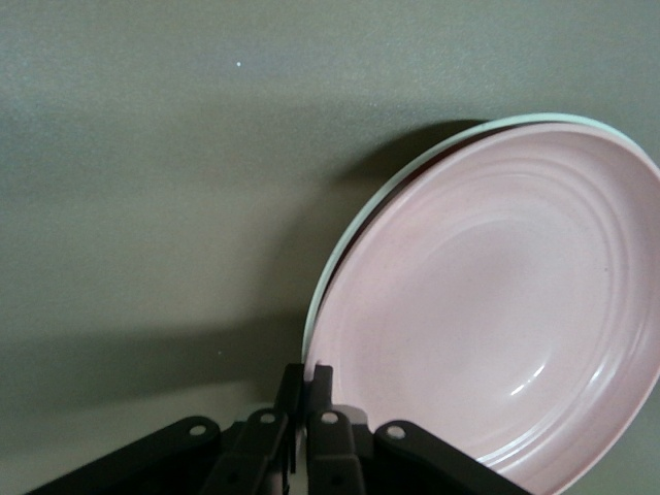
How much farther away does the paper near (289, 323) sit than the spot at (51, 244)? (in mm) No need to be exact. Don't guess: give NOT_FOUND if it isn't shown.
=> NOT_FOUND
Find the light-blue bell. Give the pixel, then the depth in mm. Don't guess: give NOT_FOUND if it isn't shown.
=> NOT_FOUND
Find the pink plate and give the pixel. Don't guess: give NOT_FOUND if it isn't shown.
=> (504, 329)
